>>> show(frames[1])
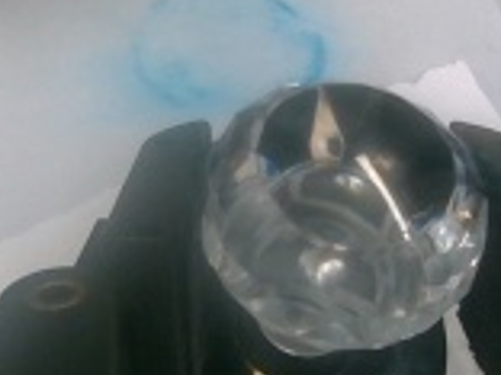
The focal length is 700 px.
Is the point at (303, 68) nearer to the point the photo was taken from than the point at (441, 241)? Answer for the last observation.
no
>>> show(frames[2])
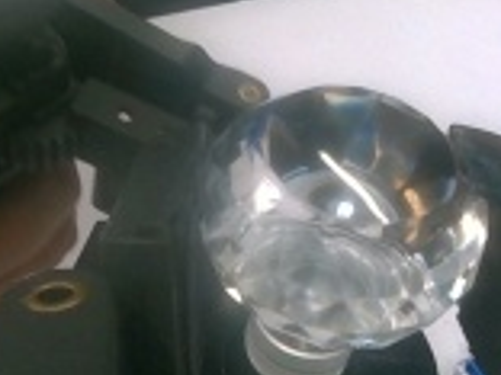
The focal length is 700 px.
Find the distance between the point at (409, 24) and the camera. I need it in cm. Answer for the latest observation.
45.7 centimeters
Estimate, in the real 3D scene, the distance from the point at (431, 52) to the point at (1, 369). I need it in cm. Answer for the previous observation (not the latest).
14.6 centimeters
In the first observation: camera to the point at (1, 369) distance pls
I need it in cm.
6.2 centimeters
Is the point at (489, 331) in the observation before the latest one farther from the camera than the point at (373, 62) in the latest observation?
no
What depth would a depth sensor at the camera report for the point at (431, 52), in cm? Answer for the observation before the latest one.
17.9 centimeters
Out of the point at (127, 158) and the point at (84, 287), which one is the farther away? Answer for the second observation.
the point at (127, 158)
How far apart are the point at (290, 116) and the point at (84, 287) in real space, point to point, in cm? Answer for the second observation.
3.3 centimeters
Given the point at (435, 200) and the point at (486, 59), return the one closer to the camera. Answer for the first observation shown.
the point at (435, 200)
